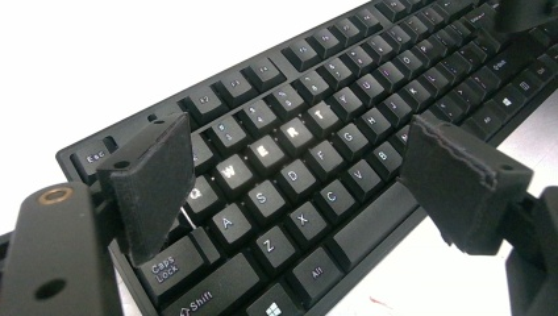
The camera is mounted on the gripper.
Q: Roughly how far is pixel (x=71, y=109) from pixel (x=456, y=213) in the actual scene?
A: I'd say 188 millimetres.
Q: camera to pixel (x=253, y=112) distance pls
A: Roughly 148 millimetres from the viewpoint.
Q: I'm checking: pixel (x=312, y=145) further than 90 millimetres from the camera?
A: yes
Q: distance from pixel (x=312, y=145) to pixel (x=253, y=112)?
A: I get 35 millimetres.
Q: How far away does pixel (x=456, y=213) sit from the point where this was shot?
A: I'd estimate 78 millimetres.
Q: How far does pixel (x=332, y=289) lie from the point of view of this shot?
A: Roughly 126 millimetres.
